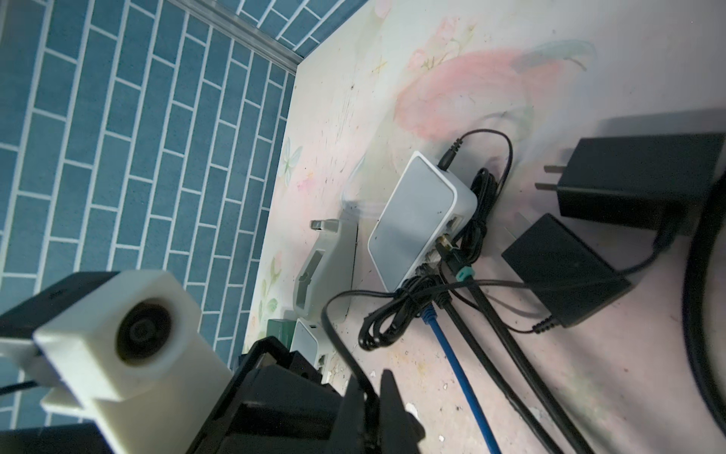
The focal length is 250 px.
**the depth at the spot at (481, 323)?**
188 millimetres

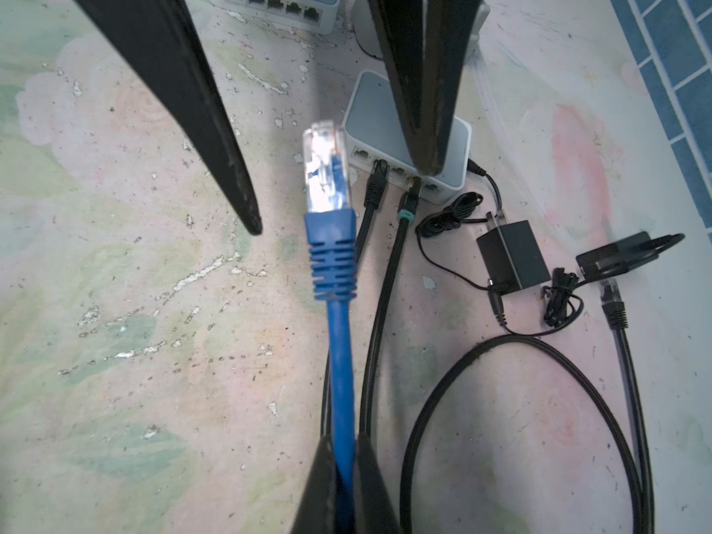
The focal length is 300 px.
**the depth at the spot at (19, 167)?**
164 millimetres

